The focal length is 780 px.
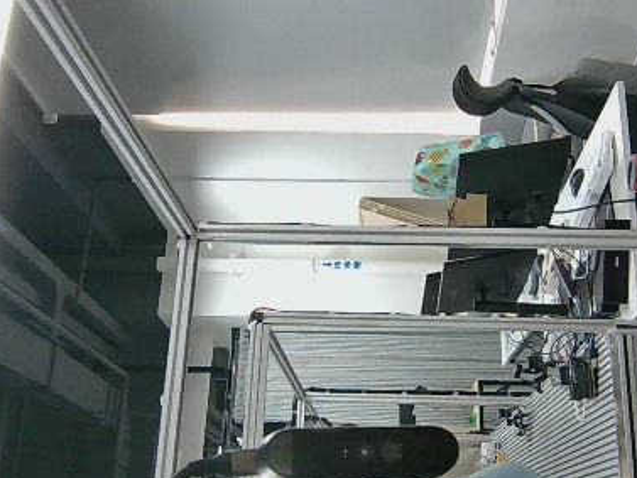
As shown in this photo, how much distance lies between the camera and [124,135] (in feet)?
3.790

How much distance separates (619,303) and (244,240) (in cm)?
113.3

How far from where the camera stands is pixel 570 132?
2.769 m

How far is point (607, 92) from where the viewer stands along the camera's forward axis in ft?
8.682

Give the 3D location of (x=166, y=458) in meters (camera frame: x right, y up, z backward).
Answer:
(-0.264, -0.383, -1.354)

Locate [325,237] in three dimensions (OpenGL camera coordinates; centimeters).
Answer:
(1.4, 0.3, -157.1)

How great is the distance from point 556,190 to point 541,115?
0.605 metres

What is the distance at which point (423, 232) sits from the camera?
153.3cm

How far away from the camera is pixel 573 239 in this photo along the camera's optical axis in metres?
1.472

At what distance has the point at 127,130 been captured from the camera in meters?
1.146

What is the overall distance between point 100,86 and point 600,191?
1741 mm

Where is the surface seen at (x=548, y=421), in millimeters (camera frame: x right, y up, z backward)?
(812, -645, -2686)

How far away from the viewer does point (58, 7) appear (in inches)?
36.41

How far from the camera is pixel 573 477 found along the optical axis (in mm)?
2325

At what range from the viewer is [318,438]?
332 millimetres
